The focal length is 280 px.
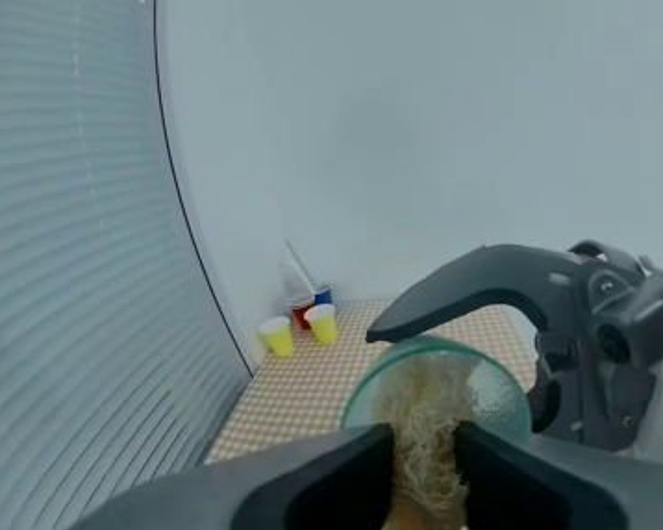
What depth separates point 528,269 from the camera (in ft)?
0.35

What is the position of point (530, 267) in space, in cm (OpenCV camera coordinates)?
(9.1, 0.0, 10.7)

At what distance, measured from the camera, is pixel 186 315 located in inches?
21.00

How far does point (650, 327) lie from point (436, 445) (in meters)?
0.10

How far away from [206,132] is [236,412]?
0.57m

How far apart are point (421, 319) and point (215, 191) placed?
59.9 cm

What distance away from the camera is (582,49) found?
43.4 centimetres

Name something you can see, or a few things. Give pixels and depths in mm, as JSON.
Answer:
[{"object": "scrubber", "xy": [426, 445], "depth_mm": 85}]

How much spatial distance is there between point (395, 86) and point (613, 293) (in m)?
0.69

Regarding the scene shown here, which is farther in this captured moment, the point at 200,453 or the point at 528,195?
the point at 528,195

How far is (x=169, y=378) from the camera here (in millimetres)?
464

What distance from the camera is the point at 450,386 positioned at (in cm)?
9.5

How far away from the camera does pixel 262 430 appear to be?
46.6 centimetres

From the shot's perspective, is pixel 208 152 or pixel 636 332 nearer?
pixel 636 332

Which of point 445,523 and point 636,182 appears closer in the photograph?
point 445,523

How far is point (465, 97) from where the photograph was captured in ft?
1.89

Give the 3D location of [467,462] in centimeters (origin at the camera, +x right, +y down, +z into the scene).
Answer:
(4.2, 6.8, 7.3)

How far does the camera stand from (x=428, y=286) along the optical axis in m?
0.13
